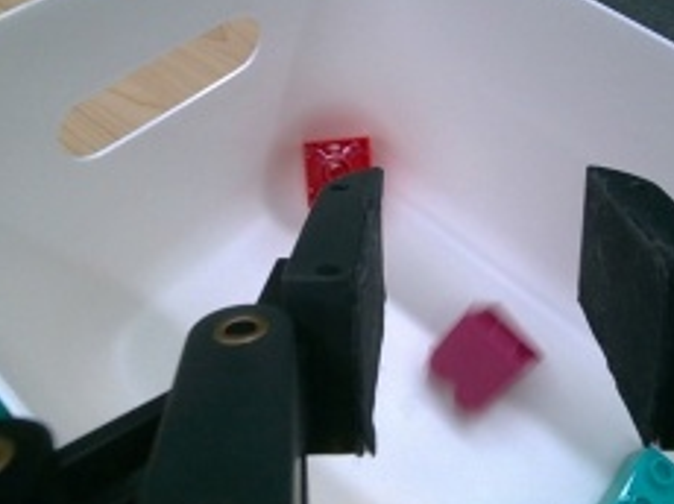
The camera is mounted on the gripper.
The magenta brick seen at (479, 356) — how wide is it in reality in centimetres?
3.5
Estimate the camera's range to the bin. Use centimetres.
19.5
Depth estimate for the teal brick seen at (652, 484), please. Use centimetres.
23.1
